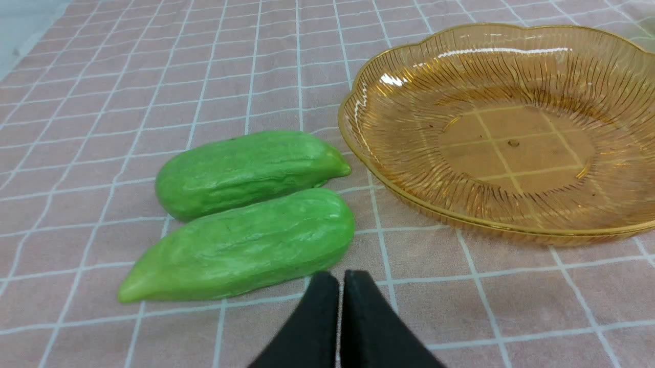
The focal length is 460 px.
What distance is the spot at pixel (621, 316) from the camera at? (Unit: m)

0.240 m.

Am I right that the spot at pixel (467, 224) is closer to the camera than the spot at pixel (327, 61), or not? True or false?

true

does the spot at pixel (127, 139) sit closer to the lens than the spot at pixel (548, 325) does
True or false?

false

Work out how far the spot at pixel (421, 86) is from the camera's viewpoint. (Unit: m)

0.400 m or so.

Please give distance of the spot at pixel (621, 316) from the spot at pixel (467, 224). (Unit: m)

Looks like 0.090 m.

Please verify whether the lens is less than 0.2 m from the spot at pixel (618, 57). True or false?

false

